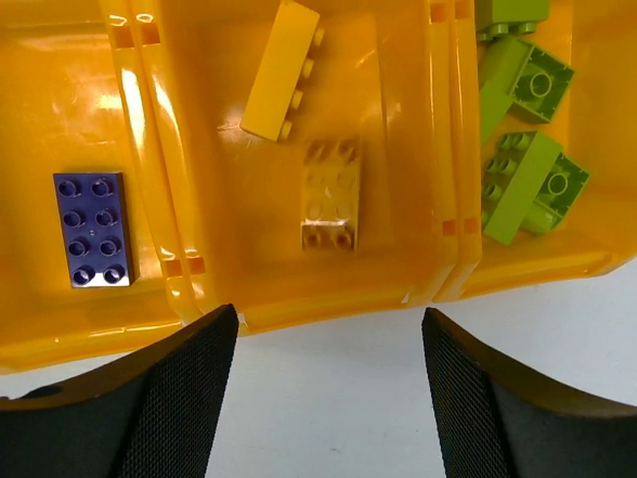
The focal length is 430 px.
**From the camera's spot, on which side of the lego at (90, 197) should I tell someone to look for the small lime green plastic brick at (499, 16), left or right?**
right

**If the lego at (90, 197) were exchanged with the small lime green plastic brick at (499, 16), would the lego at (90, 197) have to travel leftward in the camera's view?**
no

